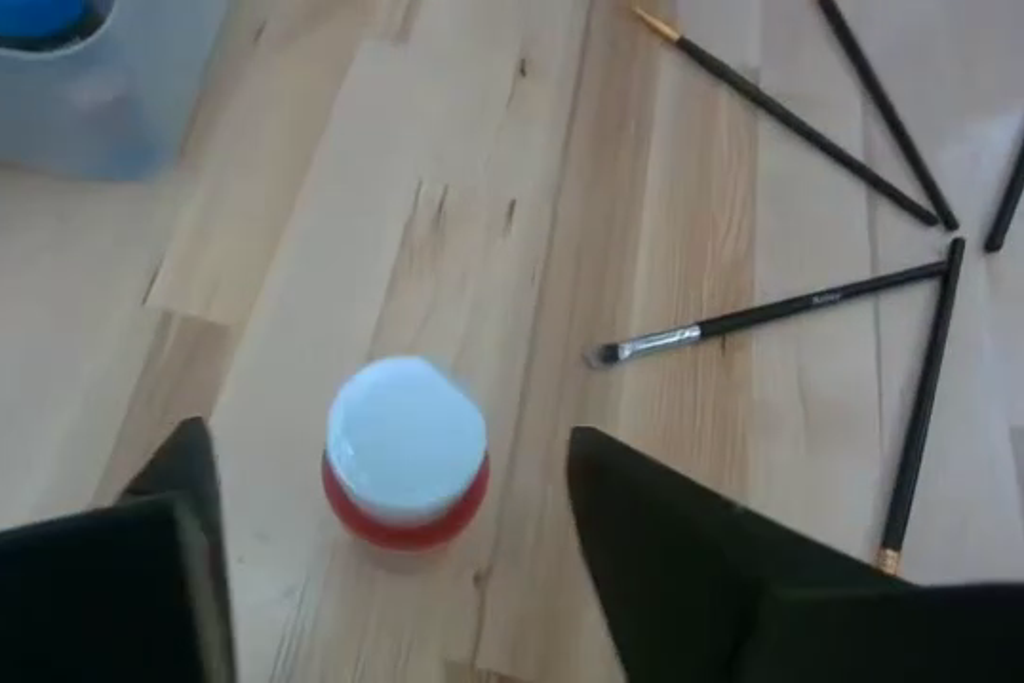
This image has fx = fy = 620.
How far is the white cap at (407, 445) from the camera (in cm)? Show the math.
Real span ≈ 2.6 cm
Edge pixels: (346, 384), (459, 497)
Span in the image = √((459 − 346)² + (497 − 384)²) = 160 px
Depth = focal length × real span ÷ span in the image = 620 × 2.6 ÷ 160 = 10.1 cm
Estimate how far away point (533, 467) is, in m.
0.20
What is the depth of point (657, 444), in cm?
20.2
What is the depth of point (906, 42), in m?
0.28
